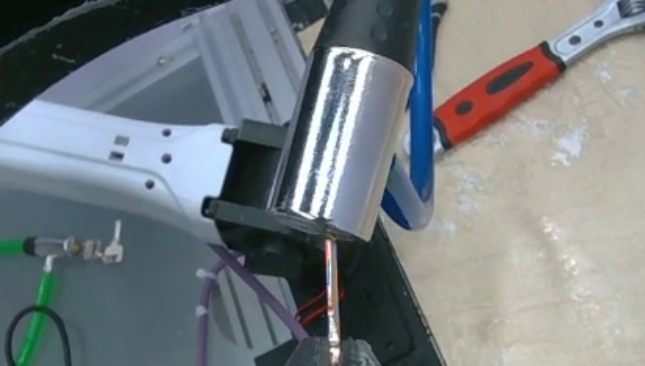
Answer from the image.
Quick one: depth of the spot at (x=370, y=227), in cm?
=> About 15.0 cm from the camera.
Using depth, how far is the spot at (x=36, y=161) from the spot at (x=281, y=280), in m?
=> Close to 0.199 m.
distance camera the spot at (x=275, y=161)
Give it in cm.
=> The camera is 40.7 cm from the spot at (x=275, y=161).
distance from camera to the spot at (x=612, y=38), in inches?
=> Around 20.1 in.
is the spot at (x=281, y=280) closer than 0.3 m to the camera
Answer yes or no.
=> no
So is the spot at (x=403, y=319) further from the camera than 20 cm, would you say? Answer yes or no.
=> yes
